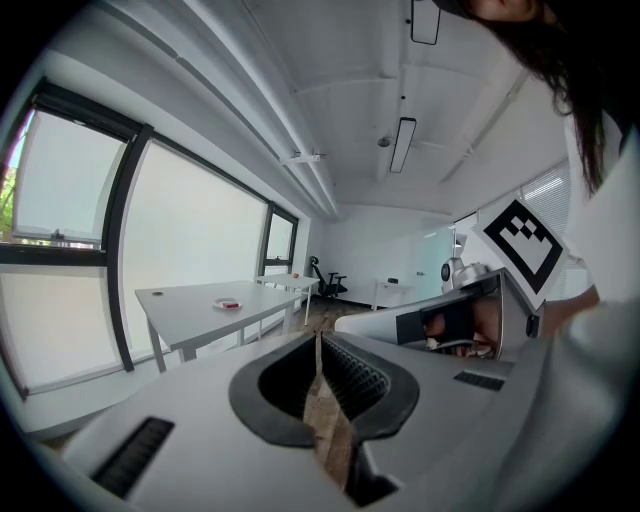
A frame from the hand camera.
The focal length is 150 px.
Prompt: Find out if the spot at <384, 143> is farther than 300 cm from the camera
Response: No

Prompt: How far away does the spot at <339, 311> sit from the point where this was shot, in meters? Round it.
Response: 2.83 m

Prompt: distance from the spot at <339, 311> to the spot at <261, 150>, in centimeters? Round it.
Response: 279 cm

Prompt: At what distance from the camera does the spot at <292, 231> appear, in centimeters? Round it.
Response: 254 cm

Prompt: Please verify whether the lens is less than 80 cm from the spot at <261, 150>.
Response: No

